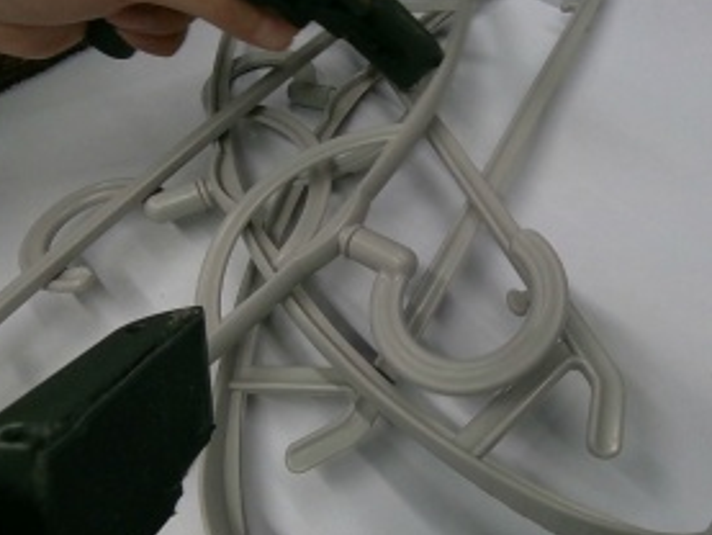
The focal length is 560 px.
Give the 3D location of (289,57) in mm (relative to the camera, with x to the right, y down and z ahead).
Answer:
(-37, -119, 327)

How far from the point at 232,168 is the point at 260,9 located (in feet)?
0.278

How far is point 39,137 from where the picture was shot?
1.086 feet

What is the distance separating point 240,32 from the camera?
23.0cm

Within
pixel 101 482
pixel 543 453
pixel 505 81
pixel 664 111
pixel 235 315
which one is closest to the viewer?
pixel 101 482

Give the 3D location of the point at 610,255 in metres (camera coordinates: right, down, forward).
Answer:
(0.110, -0.005, 0.230)

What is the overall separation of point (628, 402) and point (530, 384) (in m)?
0.039

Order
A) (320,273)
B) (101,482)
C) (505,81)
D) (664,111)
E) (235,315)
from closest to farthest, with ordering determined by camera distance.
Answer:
(101,482), (235,315), (320,273), (664,111), (505,81)

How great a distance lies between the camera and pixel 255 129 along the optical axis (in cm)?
30.9

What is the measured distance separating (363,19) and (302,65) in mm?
97

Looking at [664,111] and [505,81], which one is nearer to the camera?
[664,111]

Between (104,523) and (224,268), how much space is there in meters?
0.179

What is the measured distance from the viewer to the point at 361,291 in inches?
9.43

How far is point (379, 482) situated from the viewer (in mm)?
194

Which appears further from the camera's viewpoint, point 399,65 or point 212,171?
point 212,171

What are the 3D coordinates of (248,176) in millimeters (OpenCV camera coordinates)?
(-53, -46, 290)

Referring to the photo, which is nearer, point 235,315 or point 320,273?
point 235,315

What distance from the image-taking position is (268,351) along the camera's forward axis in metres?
0.231

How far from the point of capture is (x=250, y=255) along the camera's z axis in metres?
0.253

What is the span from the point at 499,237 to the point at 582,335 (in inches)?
2.12

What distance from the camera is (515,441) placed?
193 millimetres

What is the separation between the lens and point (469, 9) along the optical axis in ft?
1.101

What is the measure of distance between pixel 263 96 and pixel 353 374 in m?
0.179
